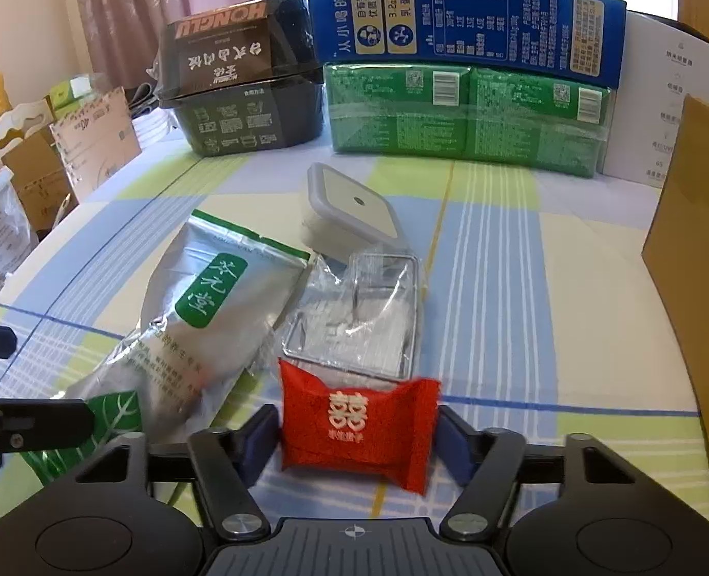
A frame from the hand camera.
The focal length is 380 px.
Input: Estimate the distance between the camera and the red candy packet located at x=358, y=419.
Output: 131 millimetres.
Input: Estimate the distance between the camera and the spot at pixel x=445, y=448.
Output: 110 millimetres.
Input: Estimate the distance between the camera and the white square box located at x=349, y=206.
Output: 209 millimetres.
Input: Estimate the distance between the camera and the checked tablecloth located at x=488, y=284.
Output: 217 millimetres.
Input: Estimate the distance between the camera and the spot at pixel x=416, y=0.
Output: 252 millimetres.
Input: Estimate the distance between the camera and the spot at pixel x=269, y=293.
Output: 201 millimetres.
Input: Need depth of the spot at pixel x=291, y=240 from the camera.
Output: 267 millimetres.
Input: Depth of the spot at pixel x=341, y=166 from the viewer?
Output: 348 millimetres.
